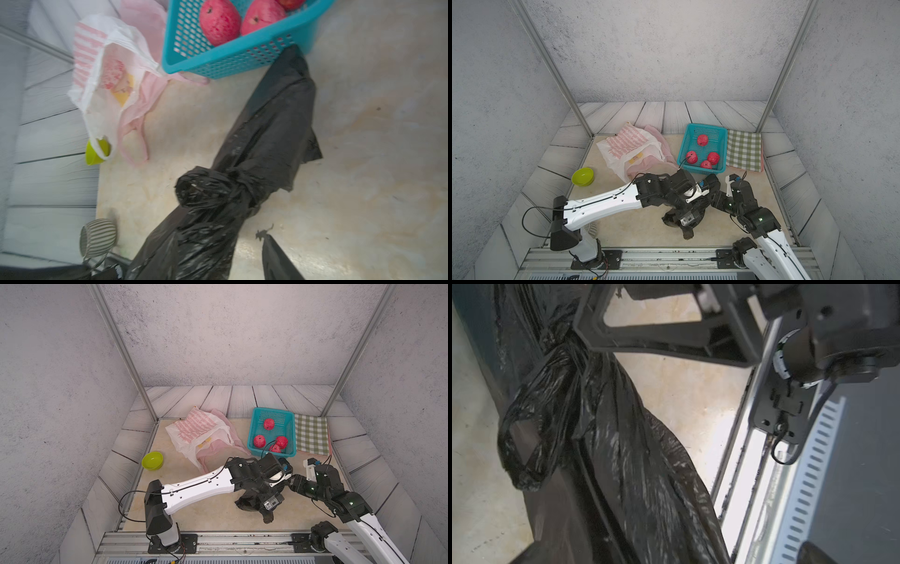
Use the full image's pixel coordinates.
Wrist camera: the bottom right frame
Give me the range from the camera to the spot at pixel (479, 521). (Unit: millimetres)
263 mm.
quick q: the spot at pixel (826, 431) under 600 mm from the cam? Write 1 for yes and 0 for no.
1
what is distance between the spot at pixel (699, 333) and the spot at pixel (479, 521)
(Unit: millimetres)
304 mm.
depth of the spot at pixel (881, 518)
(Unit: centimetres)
36.3 cm.
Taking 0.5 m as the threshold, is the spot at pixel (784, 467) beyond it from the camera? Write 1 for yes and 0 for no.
0
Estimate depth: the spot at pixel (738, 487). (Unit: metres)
0.327 m.
